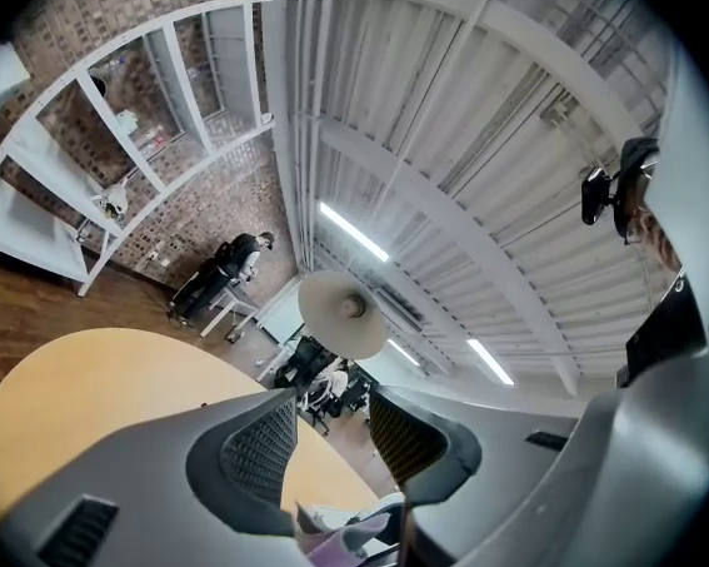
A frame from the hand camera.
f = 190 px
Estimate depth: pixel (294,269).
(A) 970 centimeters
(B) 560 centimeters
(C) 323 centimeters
B
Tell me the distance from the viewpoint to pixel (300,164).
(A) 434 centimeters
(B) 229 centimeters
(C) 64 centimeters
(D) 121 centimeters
B
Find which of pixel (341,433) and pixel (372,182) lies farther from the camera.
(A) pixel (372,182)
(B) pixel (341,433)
B
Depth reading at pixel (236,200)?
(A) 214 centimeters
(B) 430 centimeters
A
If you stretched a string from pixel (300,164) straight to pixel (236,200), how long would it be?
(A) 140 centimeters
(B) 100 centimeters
B
